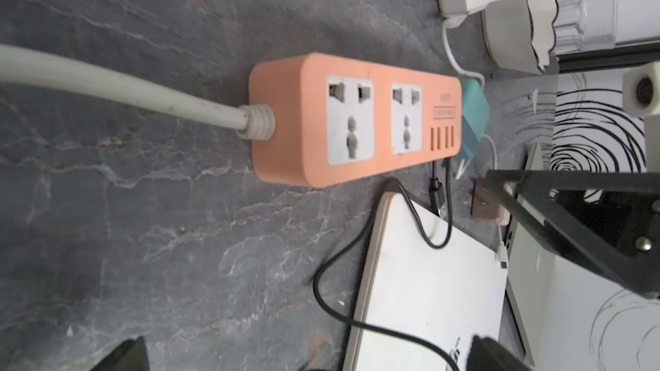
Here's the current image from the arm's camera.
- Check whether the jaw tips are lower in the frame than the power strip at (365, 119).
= yes
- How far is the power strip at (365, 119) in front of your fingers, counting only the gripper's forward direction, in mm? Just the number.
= 83
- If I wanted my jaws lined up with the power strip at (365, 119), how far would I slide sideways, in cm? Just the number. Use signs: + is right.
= 2.7
